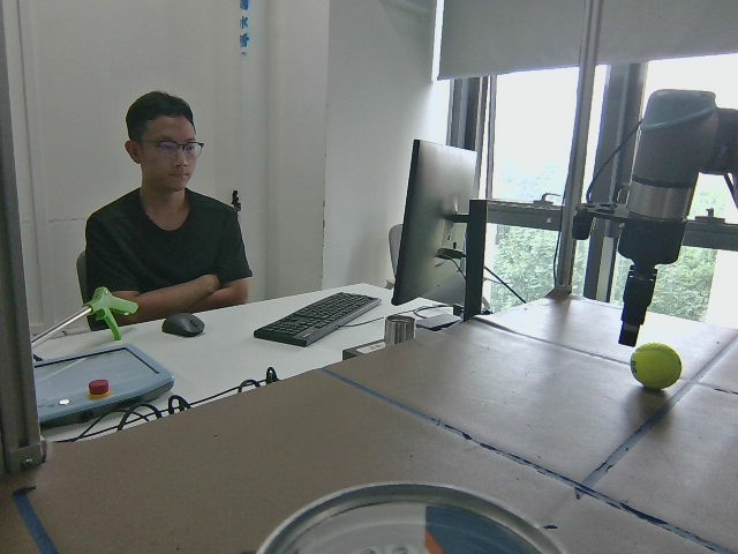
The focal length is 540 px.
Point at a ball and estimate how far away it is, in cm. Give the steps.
Position in the image: (654, 360)
Edge pixels: (655, 343), (655, 388)
Apparent span = 388 - 343 = 45 px
True span ≈ 6.4 cm
Depth = focal length · true span / apparent span = 540 · 6.4 / 45 = 76.8 cm
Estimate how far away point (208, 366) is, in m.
1.053
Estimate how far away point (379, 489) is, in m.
0.507
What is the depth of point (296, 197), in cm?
256.9
